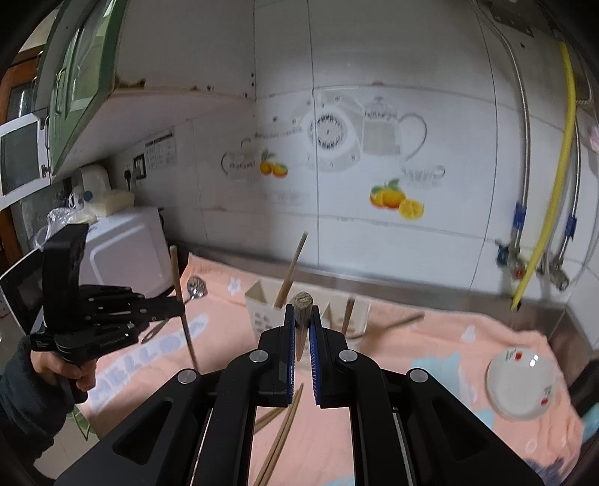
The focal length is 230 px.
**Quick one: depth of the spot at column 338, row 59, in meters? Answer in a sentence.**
Seen from the camera, the spot at column 338, row 59 lies at a depth of 0.29 meters.

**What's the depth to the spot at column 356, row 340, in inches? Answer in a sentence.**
The depth of the spot at column 356, row 340 is 12 inches.

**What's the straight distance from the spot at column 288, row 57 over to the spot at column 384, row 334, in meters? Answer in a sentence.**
The spot at column 384, row 334 lies at a distance from the spot at column 288, row 57 of about 0.59 meters.

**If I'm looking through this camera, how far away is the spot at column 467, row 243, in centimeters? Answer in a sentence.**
The spot at column 467, row 243 appears at a camera distance of 34 centimeters.

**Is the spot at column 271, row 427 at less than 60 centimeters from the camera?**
Yes.

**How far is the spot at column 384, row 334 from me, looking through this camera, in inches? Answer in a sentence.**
From the viewpoint of this photo, the spot at column 384, row 334 is 17 inches away.

